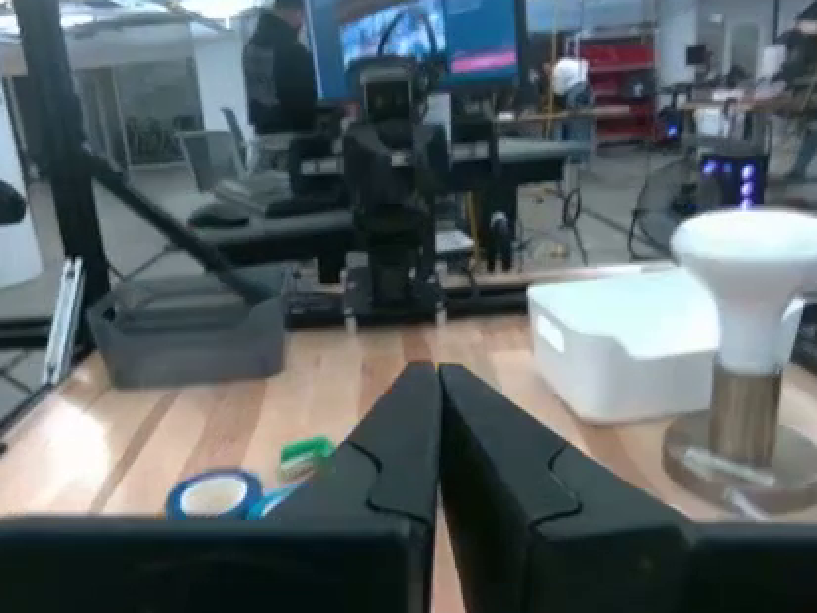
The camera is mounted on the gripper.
Which way, right or left, must a person slide the blue tape roll located at (214, 495) in this image to put it in line with the gripper? -> right
relative to the lamp located at (760, 252), is the blue tape roll located at (214, 495) left or right in the picture? -> left
Picture-wise, is the blue tape roll located at (214, 495) up or down from the lamp located at (760, 252)? -> down
